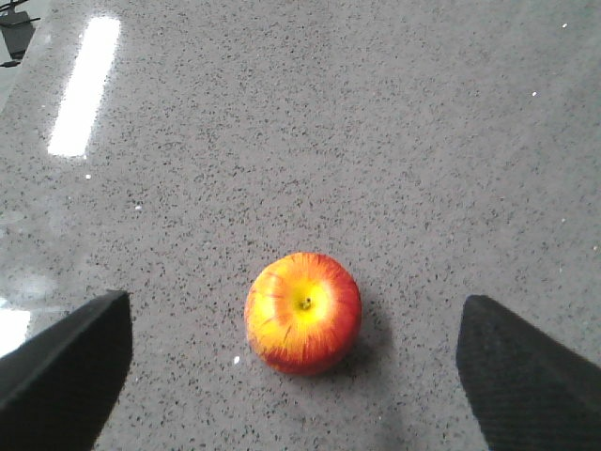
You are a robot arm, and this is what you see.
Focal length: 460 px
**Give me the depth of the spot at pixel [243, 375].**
306 mm, roughly.

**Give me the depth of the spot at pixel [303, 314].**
270 mm, roughly.

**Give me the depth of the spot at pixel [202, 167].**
389 mm, roughly.

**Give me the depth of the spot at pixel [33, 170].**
372 mm, roughly.

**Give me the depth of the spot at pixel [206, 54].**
460 mm, roughly.

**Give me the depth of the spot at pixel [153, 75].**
438 mm, roughly.

